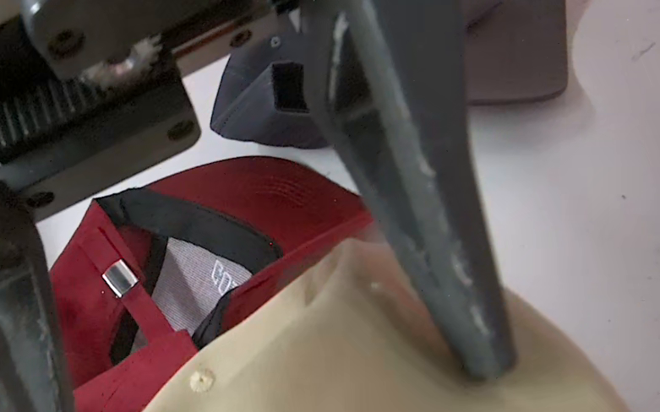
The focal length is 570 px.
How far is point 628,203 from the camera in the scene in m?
0.39

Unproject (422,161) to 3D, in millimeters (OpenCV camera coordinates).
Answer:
(14, -7, 107)

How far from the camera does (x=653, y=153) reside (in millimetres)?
403

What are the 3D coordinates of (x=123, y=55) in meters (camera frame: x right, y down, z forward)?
(-0.047, -0.032, 0.123)

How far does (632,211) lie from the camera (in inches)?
15.19

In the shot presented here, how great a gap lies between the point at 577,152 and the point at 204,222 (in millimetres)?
236

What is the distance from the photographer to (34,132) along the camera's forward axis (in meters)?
0.13

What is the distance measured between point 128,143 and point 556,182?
1.062ft

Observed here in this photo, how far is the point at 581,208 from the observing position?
393mm

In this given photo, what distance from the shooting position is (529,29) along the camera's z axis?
17.36 inches

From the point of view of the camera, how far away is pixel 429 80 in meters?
0.11

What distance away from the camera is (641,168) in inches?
15.72

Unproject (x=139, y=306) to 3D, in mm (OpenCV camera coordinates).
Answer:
(-128, 64, 363)

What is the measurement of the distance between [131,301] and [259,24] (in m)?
0.27

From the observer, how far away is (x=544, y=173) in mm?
412
